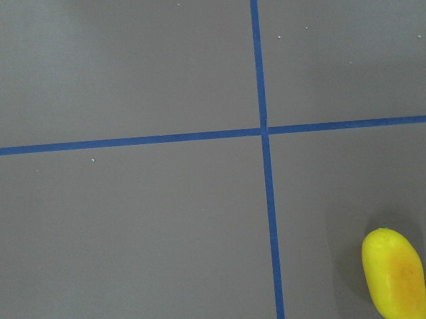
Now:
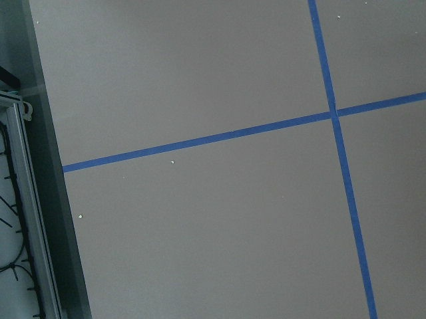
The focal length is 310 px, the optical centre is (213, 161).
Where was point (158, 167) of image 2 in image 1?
[76, 164]
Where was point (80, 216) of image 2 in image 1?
out of view
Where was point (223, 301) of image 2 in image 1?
[128, 318]
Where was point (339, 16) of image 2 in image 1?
[279, 37]
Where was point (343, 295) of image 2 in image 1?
out of view
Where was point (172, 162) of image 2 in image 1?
[93, 160]
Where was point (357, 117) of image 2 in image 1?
[286, 137]
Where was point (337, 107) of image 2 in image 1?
[268, 125]
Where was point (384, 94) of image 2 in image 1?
[314, 118]
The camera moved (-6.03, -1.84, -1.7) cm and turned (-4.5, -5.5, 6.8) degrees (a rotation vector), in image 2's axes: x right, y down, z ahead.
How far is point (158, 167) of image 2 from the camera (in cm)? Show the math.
Same point in image 1: (76, 164)
Lens distortion: small
With the camera's turn undone = (76, 164) rotated by (4.5, 5.5, -6.8) degrees = (110, 154)
Parallax in x = 110 - 158 = -48 px
Pixels from centre = 110 - 213 = -103 px
Depth = (focal length * move right - pixels from centre * move ahead) / parallax = (310 * (-6.03) - (-103) * (-1.7)) / (-48) = (-1869.3 - 175.1) / (-48) = -2044.4 / (-48) = 42.6 cm
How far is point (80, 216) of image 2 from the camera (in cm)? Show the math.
Same point in image 1: out of view, so can't triangulate
Depth by eye ≈ 44.2 cm
